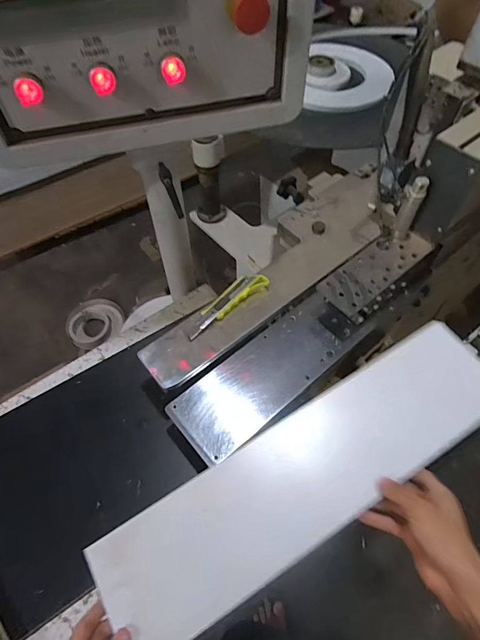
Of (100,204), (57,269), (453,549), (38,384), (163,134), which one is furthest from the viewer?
(57,269)

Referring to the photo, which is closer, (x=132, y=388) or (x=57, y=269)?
(x=132, y=388)

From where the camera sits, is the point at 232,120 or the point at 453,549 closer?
the point at 453,549

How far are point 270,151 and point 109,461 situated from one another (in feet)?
5.838

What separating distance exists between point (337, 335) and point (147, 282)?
128.7cm

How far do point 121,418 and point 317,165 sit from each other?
3.548 ft

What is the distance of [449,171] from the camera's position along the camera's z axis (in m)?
0.658

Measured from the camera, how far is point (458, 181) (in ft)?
2.144

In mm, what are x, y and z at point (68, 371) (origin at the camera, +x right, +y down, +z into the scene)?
(-328, 98, 751)

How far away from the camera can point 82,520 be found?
0.604 meters

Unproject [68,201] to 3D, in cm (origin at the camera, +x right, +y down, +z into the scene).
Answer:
(-76.8, -53.2, 176.6)

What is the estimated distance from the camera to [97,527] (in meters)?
0.602

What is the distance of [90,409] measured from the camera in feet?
2.272

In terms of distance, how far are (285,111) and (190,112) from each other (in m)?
0.127

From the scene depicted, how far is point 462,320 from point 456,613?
1.447 metres

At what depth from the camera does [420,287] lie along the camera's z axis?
2.661 feet

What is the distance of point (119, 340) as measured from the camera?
2.587 feet

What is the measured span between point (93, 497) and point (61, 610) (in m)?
0.148

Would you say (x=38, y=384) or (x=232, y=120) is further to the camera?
(x=38, y=384)

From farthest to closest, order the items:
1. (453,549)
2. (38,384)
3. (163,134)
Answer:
(38,384) → (163,134) → (453,549)

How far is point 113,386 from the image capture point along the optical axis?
0.717 m

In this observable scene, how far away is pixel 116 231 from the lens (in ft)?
6.665

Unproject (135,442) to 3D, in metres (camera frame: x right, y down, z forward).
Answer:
(-0.177, 0.207, 0.665)
